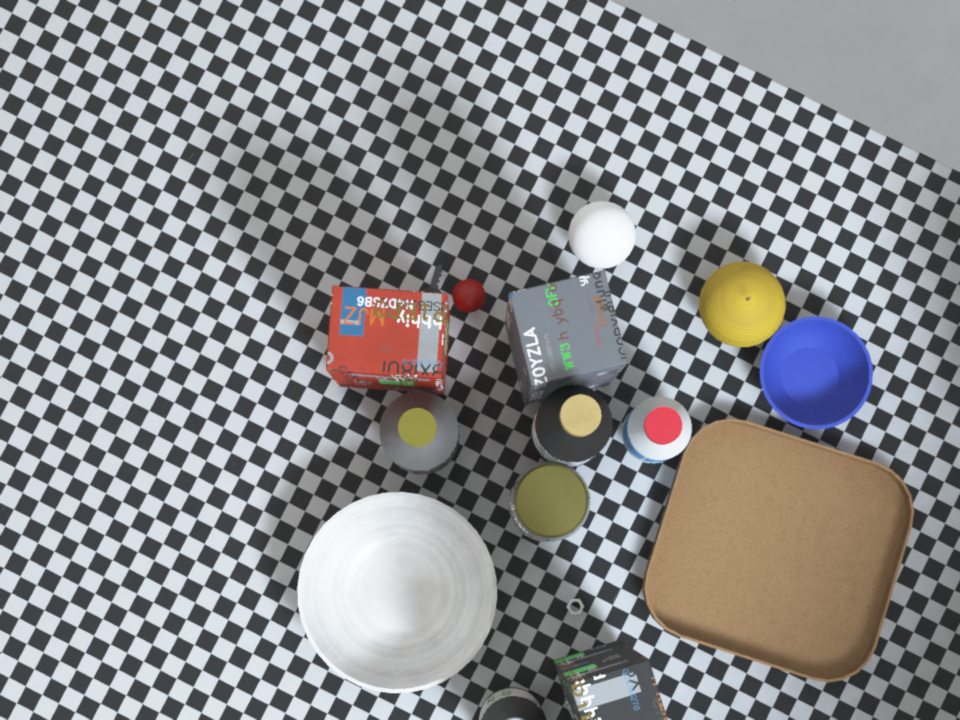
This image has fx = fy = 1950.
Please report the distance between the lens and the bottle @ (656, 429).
1.55m
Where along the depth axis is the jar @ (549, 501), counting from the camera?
1.54m
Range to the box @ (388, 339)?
1.50m
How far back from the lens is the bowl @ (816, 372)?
1.66m
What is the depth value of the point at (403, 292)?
1.50m
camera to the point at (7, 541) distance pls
1.65m
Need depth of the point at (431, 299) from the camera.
1.50m
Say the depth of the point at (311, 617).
1.60m
